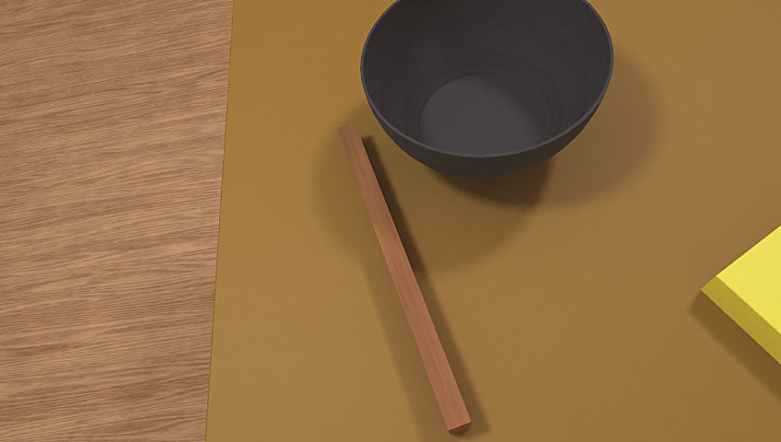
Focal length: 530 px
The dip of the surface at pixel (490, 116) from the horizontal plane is 0°.
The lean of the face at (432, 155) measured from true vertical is 4°.
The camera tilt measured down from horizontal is 62°.
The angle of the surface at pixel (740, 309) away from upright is 0°.
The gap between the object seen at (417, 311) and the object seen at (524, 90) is 26 mm.
